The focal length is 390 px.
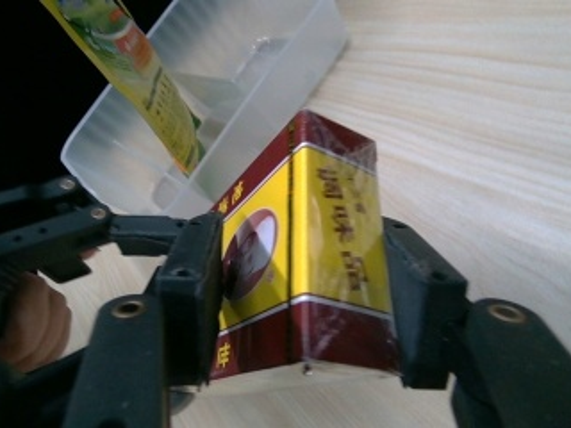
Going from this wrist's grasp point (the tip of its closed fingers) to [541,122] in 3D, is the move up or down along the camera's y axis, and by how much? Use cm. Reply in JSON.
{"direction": "up", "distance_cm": 5.2}

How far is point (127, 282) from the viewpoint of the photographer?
33.5cm

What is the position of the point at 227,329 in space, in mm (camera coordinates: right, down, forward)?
(-14, 29, 95)

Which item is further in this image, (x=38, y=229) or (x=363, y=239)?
(x=38, y=229)

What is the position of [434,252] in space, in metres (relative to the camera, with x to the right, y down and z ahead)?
(0.031, 0.008, 0.084)

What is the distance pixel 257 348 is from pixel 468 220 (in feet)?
0.503

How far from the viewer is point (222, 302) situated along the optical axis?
0.331ft

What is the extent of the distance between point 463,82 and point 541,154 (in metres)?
0.070

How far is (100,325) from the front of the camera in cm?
6.3

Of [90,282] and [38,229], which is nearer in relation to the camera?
[38,229]

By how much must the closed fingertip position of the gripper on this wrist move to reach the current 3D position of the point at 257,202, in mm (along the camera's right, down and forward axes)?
(-8, -10, -7)

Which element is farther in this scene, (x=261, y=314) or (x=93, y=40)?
(x=93, y=40)

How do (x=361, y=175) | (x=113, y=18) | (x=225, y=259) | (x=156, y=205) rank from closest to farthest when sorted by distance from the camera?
(x=361, y=175), (x=225, y=259), (x=113, y=18), (x=156, y=205)

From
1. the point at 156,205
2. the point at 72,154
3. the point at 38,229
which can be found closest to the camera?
the point at 38,229

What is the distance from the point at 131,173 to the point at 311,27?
21.1 centimetres

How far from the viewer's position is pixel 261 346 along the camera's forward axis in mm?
80

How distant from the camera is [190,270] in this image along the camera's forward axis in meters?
0.074

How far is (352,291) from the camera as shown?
7.9 cm

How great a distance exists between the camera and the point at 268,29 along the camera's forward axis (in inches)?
15.58

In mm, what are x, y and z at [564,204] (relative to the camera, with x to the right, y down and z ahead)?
(121, -4, 178)

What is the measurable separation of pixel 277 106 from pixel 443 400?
0.704 ft

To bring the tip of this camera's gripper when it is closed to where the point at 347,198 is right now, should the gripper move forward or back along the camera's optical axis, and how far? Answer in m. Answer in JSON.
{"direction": "back", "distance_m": 0.023}

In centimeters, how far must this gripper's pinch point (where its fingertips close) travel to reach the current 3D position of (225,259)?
2.1

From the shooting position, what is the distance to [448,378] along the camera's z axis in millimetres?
77

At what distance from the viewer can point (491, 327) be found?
0.219ft

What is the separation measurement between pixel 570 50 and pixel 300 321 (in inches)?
9.02

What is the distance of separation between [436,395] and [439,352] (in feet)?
0.358
